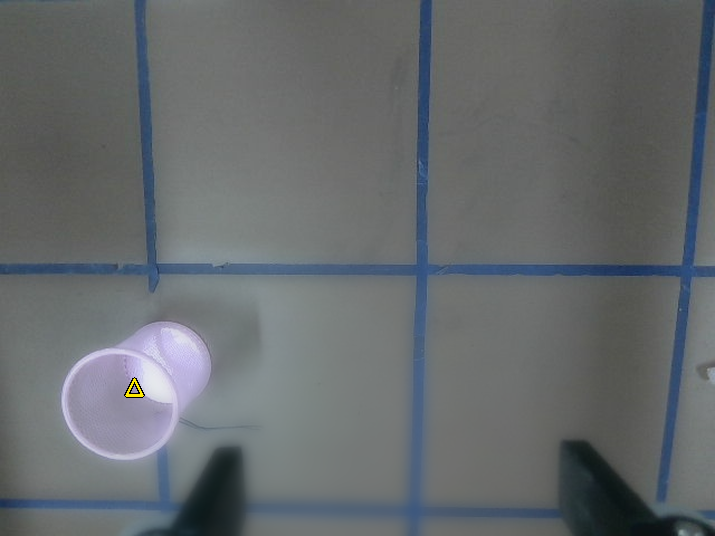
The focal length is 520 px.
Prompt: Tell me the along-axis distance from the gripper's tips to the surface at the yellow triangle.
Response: 32 cm forward.

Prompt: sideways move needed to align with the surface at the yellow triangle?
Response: Probably 23 cm to the left.

